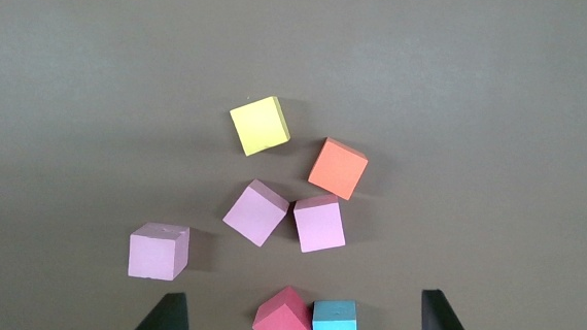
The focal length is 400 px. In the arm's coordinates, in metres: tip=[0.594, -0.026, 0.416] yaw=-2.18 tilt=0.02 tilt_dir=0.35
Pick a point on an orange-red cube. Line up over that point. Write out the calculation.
Orange-red cube: at (337, 170)
Where the gripper would land: (325, 168)
Offset right in the picture ≈ 0.014 m
Offset up in the picture ≈ -0.003 m
Picture right, in the arm's axes = (cos(yaw), sin(yaw)) = (cos(-2.18), sin(-2.18)) = (-0.572, -0.820)
Picture up, in the arm's axes = (-sin(yaw), cos(yaw)) = (0.820, -0.572)
Move = offset right × picture right + offset up × picture up = 0.014 × (-0.572, -0.820) + (-0.003) × (0.820, -0.572) = (-0.010, -0.010) m
New position = tip + move = (0.594, -0.026) + (-0.010, -0.010) = (0.584, -0.036) m
Length of the move = √((-0.010)² + (-0.010)²) = 0.014 m
Lined up already (within 0.02 m)? 0.014 < 0.02, so yes
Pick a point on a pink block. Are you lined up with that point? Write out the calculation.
Pink block: at (159, 244)
Where the gripper would land: (325, 168)
Offset right in the picture ≈ -0.225 m
Offset up in the picture ≈ -0.100 m
Picture right, in the arm's axes = (cos(yaw), sin(yaw)) = (cos(-2.18), sin(-2.18)) = (-0.572, -0.820)
Picture up, in the arm's axes = (-sin(yaw), cos(yaw)) = (0.820, -0.572)
Move = offset right × picture right + offset up × picture up = -0.225 × (-0.572, -0.820) + (-0.100) × (0.820, -0.572) = (0.047, 0.242) m
New position = tip + move = (0.594, -0.026) + (0.047, 0.242) = (0.641, 0.216) m
Length of the move = √(0.047² + 0.242²) = 0.247 m
Lined up (within 0.02 m)? 0.247 ≥ 0.02, so no
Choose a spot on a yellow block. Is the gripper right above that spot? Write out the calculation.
Yellow block: at (260, 123)
Where the gripper would land: (325, 168)
Offset right in the picture ≈ -0.084 m
Offset up in the picture ≈ 0.060 m
Picture right, in the arm's axes = (cos(yaw), sin(yaw)) = (cos(-2.18), sin(-2.18)) = (-0.572, -0.820)
Picture up, in the arm's axes = (-sin(yaw), cos(yaw)) = (0.820, -0.572)
Move = offset right × picture right + offset up × picture up = -0.084 × (-0.572, -0.820) + 0.060 × (0.820, -0.572) = (0.097, 0.035) m
New position = tip + move = (0.594, -0.026) + (0.097, 0.035) = (0.691, 0.009) m
Length of the move = √(0.097² + 0.035²) = 0.103 m
Lined up (within 0.02 m)? 0.103 ≥ 0.02, so no
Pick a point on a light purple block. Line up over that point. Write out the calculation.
Light purple block: at (260, 208)
Where the gripper would land: (325, 168)
Offset right in the picture ≈ -0.088 m
Offset up in the picture ≈ -0.053 m
Picture right, in the arm's axes = (cos(yaw), sin(yaw)) = (cos(-2.18), sin(-2.18)) = (-0.572, -0.820)
Picture up, in the arm's axes = (-sin(yaw), cos(yaw)) = (0.820, -0.572)
Move = offset right × picture right + offset up × picture up = -0.088 × (-0.572, -0.820) + (-0.053) × (0.820, -0.572) = (0.007, 0.102) m
New position = tip + move = (0.594, -0.026) + (0.007, 0.102) = (0.601, 0.076) m
Length of the move = √(0.007² + 0.102²) = 0.102 m
Lined up already (within 0.02 m)? 0.102 ≥ 0.02, so no
